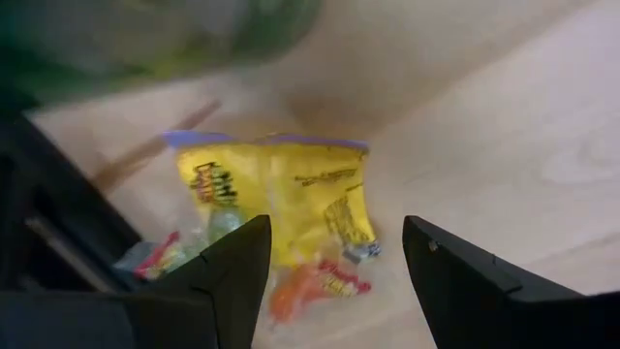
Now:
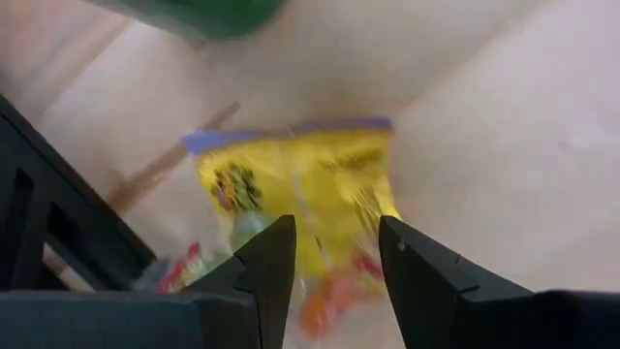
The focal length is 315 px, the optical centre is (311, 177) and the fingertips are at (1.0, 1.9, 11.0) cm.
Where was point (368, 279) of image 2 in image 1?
[334, 280]
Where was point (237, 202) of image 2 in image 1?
[215, 197]
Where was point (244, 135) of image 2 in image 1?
[224, 138]
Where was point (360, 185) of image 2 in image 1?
[334, 196]
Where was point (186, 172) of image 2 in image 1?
[167, 162]
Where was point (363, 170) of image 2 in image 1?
[337, 183]
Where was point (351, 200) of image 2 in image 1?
[324, 207]
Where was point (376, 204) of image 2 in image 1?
[349, 213]
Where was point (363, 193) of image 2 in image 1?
[336, 203]
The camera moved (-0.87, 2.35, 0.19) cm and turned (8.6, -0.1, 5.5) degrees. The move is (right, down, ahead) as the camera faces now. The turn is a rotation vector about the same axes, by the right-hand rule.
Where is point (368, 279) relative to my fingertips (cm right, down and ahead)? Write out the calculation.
Same point in image 1: (334, 280)
Lens distortion: small
Corrected for the turn = (334, 280) rotated by (-8.6, 0.1, -5.5) degrees = (349, 332)
Parallax in y = 332 - 279 = 53 px
Pixels from centre = 332 - 177 = 155 px
Depth = (focal length * move down - pixels from centre * move ahead) / parallax = (315 * 2.35 - 155 * 0.19) / 53 = (740.25 - 29.45) / 53 = 710.8 / 53 = 13.4 cm
Right of the camera = (x - centre x) * depth / focal length = (368 - 311) * 13.4 / 315 = 2.4 cm
Down from the camera = (y - centre y) * depth / focal length = (279 - 177) * 13.4 / 315 = 4.3 cm
From the fingertips = (right, down, depth) - fingertips = (2.4, 4.3, 13.4) - (1.0, 1.9, 11.0) = (1.4, 2.4, 2.4) cm
Between the fingers? no
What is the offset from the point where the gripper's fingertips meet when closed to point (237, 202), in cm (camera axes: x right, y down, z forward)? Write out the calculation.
Same point in image 1: (215, 197)
Lens distortion: small
Corrected for the turn = (215, 197) rotated by (-8.6, 0.1, -5.5) degrees = (218, 255)
Parallax in y = 255 - 202 = 53 px
Pixels from centre = 255 - 177 = 78 px
Depth = (focal length * move down - pixels from centre * move ahead) / parallax = (315 * 2.35 - 78 * 0.19) / 53 = (740.25 - 14.82) / 53 = 725.43 / 53 = 13.7 cm
Right of the camera = (x - centre x) * depth / focal length = (237 - 311) * 13.7 / 315 = -3.2 cm
Down from the camera = (y - centre y) * depth / focal length = (202 - 177) * 13.7 / 315 = 1.1 cm
From the fingertips = (right, down, depth) - fingertips = (-3.2, 1.1, 13.7) - (1.0, 1.9, 11.0) = (-4.2, -0.8, 2.7) cm
Between the fingers? no
